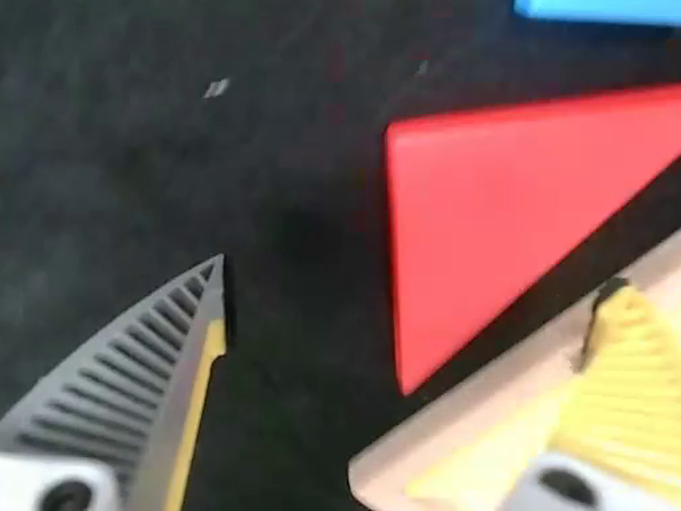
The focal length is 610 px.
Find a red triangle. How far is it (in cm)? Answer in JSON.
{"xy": [499, 189], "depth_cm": 12.8}
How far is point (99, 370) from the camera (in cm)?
9.4
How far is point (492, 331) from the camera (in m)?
0.153
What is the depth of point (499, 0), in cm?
12.2
